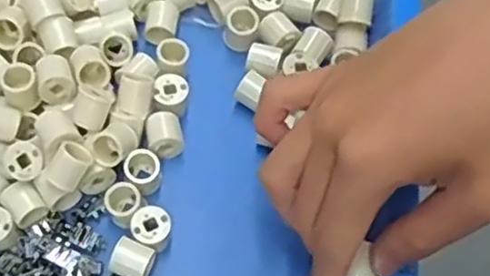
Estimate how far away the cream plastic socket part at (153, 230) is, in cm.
35.3
